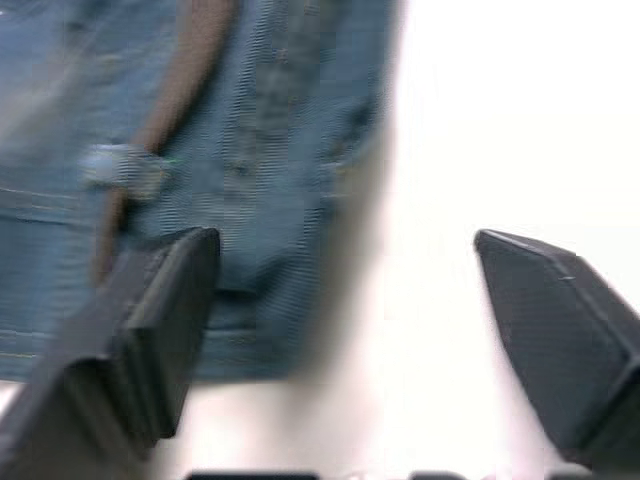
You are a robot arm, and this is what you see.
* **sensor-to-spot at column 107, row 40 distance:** 20cm.
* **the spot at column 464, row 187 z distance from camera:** 11cm.
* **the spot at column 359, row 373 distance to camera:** 10cm.
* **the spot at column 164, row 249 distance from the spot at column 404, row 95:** 9cm.
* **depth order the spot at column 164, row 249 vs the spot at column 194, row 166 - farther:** The spot at column 194, row 166.
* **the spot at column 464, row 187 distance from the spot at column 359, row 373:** 6cm.
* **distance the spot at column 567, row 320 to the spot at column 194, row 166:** 10cm.
